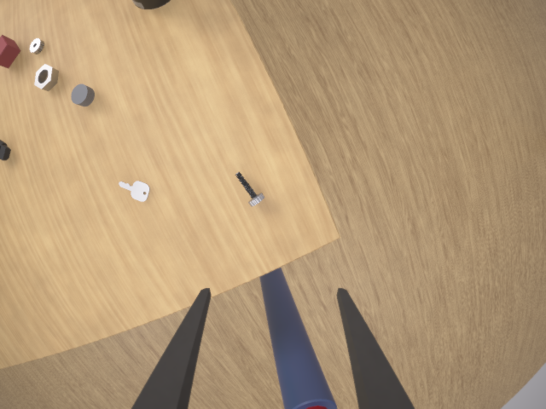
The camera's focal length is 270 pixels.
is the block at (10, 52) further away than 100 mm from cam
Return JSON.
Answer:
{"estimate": true}
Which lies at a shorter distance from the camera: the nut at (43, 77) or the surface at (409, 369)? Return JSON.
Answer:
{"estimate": "nut at (43, 77)"}
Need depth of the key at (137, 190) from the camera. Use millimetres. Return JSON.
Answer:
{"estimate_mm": 294}
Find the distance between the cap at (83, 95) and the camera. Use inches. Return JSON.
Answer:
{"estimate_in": 9.9}
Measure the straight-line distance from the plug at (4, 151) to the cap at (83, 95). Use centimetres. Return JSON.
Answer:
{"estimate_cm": 16.5}
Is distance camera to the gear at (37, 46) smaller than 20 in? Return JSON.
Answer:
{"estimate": true}
